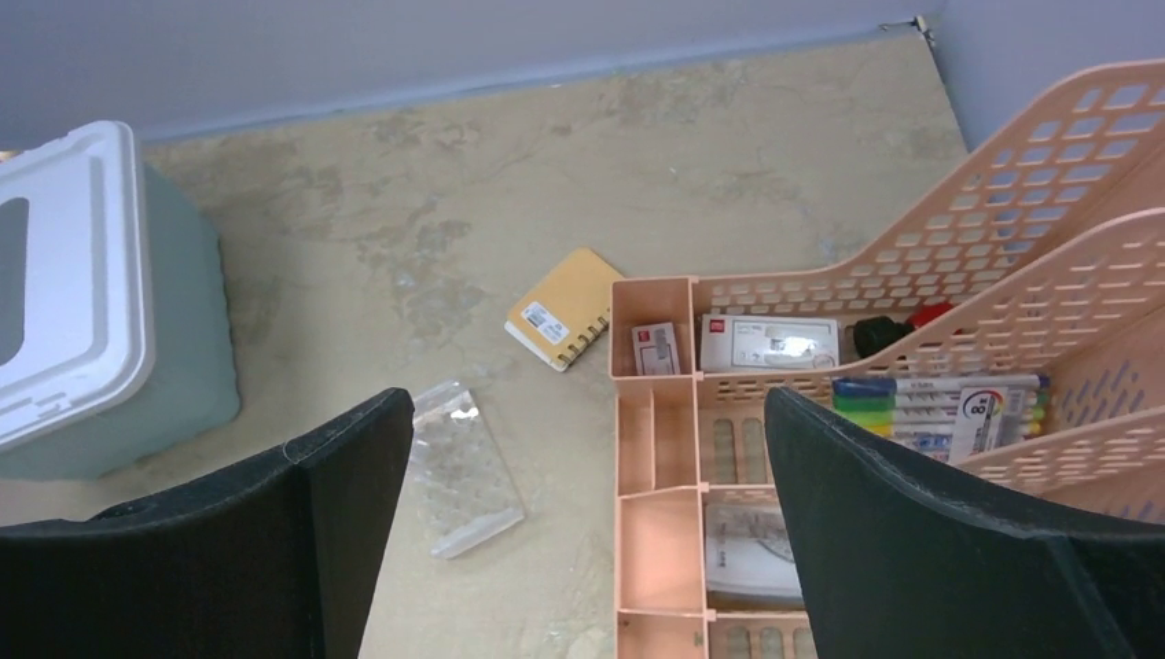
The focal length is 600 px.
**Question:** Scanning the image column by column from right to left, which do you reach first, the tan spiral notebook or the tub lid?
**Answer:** the tan spiral notebook

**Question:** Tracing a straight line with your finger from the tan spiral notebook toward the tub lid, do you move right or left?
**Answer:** left

